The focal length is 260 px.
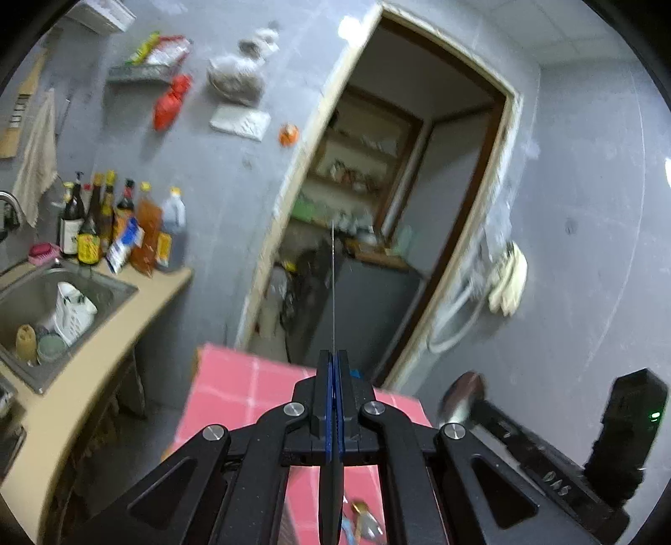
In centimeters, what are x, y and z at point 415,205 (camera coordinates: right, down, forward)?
(59.2, -62.0, 169.6)

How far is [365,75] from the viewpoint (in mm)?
1514

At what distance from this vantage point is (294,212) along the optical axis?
182.9 cm

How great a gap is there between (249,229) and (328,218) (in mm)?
1340

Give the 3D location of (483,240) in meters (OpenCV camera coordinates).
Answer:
(0.589, -0.204, 0.867)

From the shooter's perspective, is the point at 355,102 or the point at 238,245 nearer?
the point at 238,245

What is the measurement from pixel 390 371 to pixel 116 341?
111.0 centimetres

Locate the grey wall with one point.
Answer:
(167,71)

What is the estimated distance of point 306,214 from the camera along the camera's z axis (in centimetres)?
185.2

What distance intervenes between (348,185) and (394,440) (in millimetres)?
2102

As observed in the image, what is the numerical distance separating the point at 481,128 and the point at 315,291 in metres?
1.43

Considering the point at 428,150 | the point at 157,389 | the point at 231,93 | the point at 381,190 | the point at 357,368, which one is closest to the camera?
the point at 231,93

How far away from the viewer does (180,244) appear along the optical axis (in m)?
0.67

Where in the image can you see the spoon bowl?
(464, 395)

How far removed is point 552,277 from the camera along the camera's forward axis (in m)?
0.62

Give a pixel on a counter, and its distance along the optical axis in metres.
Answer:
(138, 310), 0.471 metres

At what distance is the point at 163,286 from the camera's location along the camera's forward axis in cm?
60.9

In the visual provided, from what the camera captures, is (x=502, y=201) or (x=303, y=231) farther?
(x=303, y=231)

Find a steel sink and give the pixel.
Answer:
(46, 306)

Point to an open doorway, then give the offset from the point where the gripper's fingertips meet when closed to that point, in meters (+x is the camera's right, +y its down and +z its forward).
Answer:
[378, 209], offset (0.380, -0.724, 1.904)

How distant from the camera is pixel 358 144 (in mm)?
1826

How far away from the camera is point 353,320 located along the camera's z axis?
1.37 meters
